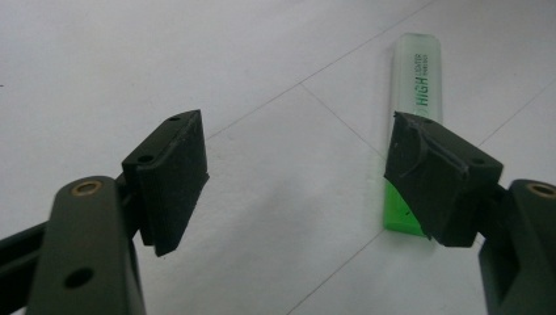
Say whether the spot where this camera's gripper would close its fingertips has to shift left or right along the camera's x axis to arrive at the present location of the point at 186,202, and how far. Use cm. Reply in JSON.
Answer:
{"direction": "left", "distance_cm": 3.5}

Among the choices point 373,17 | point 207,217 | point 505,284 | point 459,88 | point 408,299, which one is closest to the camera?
point 505,284

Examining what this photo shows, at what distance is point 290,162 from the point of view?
0.15m

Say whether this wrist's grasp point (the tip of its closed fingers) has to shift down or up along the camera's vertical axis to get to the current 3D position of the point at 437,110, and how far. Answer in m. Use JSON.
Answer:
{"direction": "up", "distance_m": 0.019}

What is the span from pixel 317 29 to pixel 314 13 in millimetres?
18

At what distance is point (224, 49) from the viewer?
0.635ft

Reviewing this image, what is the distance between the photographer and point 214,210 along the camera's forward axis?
13.6 cm

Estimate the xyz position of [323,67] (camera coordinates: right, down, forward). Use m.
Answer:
(0.028, -0.056, 0.179)

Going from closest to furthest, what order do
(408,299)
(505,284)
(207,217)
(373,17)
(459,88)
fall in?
(505,284) < (408,299) < (207,217) < (459,88) < (373,17)

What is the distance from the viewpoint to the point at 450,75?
16.8 cm

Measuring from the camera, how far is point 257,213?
134 millimetres

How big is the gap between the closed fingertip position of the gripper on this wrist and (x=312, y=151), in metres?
0.04

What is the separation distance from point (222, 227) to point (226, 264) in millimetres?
17

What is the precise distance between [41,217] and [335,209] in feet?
0.47

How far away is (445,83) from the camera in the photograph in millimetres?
165

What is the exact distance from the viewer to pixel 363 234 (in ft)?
0.41

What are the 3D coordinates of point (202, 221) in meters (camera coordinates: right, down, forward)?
(-0.036, 0.030, 0.134)

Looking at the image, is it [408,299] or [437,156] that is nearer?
[437,156]

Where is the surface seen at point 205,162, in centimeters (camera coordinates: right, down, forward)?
(-2.9, 0.2, 11.3)

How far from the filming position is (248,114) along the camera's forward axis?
0.16 metres

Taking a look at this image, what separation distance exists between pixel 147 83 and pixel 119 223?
0.14 metres

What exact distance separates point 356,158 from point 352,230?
0.04 meters

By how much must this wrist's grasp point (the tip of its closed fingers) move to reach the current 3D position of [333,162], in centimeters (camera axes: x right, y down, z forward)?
(2.4, 0.7, 3.7)

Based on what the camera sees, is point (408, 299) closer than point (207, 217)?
Yes

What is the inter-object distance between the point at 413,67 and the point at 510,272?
122 millimetres

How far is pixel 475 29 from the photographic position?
186 mm

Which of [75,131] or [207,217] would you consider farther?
[75,131]
